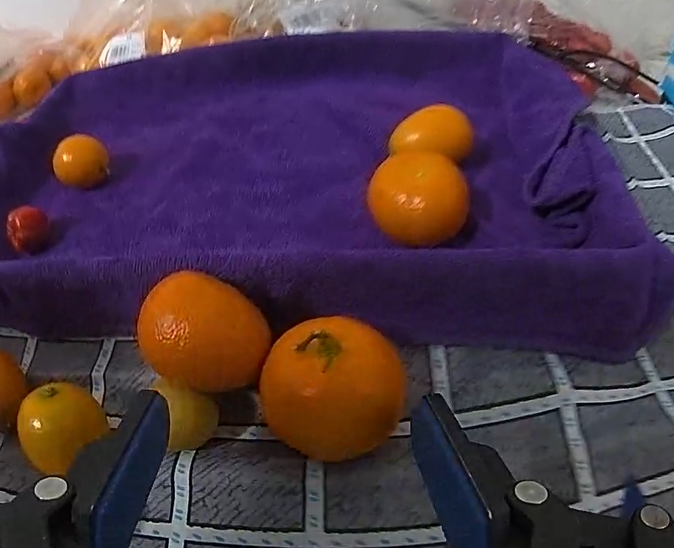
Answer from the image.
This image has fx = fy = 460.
Query: Tell me how far into the scene pixel (329, 23) sits, measured from the camera. Answer in a sentence.
Result: Pixel (329, 23) has a depth from the camera of 11.6 inches.
Query: Who's farther from the camera here, pixel (138, 119) or pixel (415, 470)? Answer in a sentence.
Result: Of pixel (138, 119) and pixel (415, 470), the one sitting further away is pixel (138, 119).
Query: Camera distance of pixel (247, 1)? Answer in a sentence.
Result: Pixel (247, 1) has a depth from the camera of 12.8 inches.
Query: Tell me the distance from the viewpoint to pixel (389, 58). Answer in a sentence.
Result: Along the camera's viewing axis, pixel (389, 58) is 10.8 inches out.
Query: Find the depth of pixel (473, 149). Answer in a sentence.
Result: Looking through the camera, pixel (473, 149) is about 9.0 inches away.
Query: I'd like to know the distance between pixel (389, 58) and pixel (329, 23). Answer in a sentence.
Result: The distance of pixel (389, 58) from pixel (329, 23) is about 2.3 inches.
